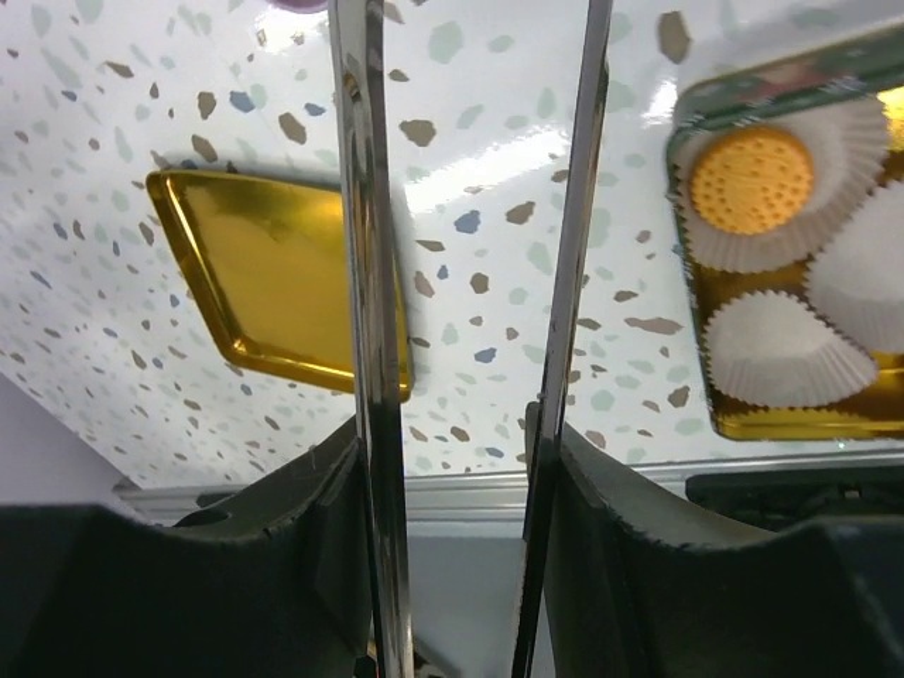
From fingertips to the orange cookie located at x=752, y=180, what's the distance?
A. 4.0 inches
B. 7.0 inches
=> B
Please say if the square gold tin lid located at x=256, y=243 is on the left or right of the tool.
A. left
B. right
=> A
